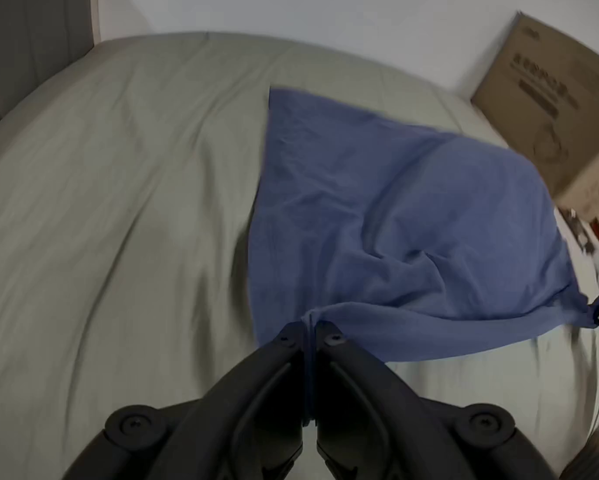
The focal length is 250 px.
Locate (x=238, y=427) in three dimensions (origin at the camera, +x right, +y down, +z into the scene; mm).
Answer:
(-16, 48, 50)

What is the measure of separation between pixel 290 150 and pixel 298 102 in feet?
0.396

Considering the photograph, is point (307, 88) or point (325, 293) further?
point (307, 88)

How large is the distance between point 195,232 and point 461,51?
3.514 feet

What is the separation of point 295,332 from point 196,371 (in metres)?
0.092

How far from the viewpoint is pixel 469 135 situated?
47.7 cm

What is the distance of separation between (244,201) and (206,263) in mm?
70

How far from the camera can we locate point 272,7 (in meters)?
0.535

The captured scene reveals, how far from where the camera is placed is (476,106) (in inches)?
28.81

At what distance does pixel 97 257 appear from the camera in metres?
0.162

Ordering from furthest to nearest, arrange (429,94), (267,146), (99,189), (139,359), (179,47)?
(429,94) → (179,47) → (267,146) → (99,189) → (139,359)

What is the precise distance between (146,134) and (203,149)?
3.33 inches

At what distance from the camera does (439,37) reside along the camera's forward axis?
58.5cm

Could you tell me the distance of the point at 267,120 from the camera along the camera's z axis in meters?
0.303

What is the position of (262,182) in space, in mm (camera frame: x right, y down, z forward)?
(-37, -57, 239)

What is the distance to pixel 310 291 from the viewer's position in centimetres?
18.3

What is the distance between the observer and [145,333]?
14.6 centimetres

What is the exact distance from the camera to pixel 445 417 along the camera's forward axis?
50 millimetres

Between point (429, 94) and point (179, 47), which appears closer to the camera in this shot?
point (179, 47)

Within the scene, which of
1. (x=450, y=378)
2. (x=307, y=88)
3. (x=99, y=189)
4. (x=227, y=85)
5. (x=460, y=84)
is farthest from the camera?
(x=460, y=84)

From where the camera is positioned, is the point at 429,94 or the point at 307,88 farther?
the point at 429,94

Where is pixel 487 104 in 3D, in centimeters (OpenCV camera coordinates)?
(74.5, -52.3, 69.1)

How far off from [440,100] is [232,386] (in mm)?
822
